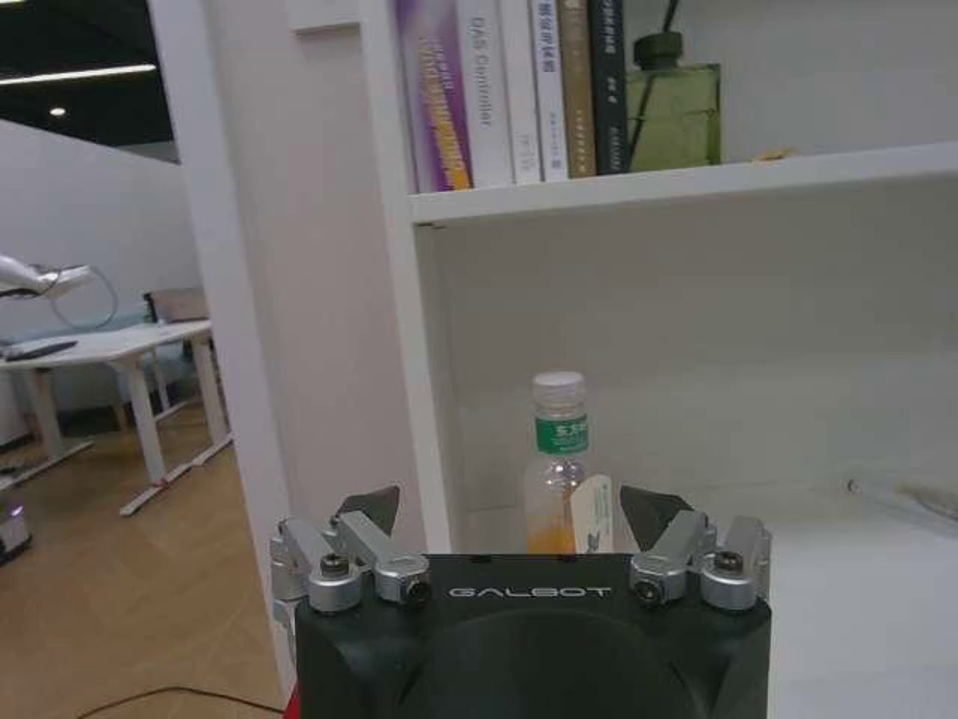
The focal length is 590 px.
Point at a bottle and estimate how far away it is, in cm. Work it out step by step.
Position in the image: (557, 471)
Edges: (530, 462), (586, 462)
Span in pixels = 586 - 530 = 56 px
True span: about 4.3 cm
Depth = focal length * true span / span in pixels = 590 * 4.3 / 56 = 45.3 cm
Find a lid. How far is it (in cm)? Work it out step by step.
Position in the image: (554, 388)
Edges: (533, 389), (584, 389)
Span in pixels = 584 - 533 = 51 px
True span: about 3.8 cm
Depth = focal length * true span / span in pixels = 590 * 3.8 / 51 = 44.0 cm
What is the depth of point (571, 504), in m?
0.441
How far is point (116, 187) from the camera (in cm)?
485.7
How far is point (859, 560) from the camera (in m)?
0.529
